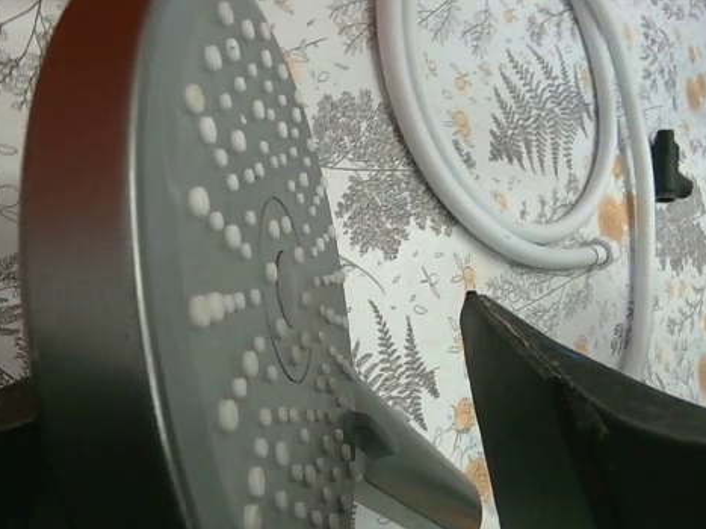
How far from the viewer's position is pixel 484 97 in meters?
0.383

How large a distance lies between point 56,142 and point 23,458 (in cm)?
3.5

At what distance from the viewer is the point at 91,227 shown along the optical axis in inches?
2.34

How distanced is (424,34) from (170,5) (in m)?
0.303

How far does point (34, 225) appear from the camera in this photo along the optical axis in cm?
6.0

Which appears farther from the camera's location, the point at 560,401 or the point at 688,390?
the point at 688,390

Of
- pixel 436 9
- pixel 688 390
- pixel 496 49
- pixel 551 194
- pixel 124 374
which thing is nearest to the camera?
pixel 124 374

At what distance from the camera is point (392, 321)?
309 mm

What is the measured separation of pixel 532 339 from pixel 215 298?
0.208 feet

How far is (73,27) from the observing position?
2.65 inches

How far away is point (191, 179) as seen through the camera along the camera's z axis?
7.2cm

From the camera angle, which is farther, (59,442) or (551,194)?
(551,194)

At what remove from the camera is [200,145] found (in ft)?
0.250

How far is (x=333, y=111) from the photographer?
295mm

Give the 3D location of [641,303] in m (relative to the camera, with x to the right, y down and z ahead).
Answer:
(0.239, 0.032, 0.494)

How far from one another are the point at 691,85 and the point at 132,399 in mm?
746

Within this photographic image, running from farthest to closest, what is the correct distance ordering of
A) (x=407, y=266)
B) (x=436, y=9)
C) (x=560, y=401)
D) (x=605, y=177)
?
(x=605, y=177) > (x=436, y=9) > (x=407, y=266) > (x=560, y=401)

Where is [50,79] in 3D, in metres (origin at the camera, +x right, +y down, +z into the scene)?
(-0.034, -0.021, 0.064)

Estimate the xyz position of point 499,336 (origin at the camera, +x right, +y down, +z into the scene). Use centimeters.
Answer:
(2.8, 1.4, 11.6)

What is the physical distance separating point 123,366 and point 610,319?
0.466 m

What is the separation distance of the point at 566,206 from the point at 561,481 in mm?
384

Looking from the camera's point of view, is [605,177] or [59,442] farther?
[605,177]

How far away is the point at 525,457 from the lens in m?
0.102
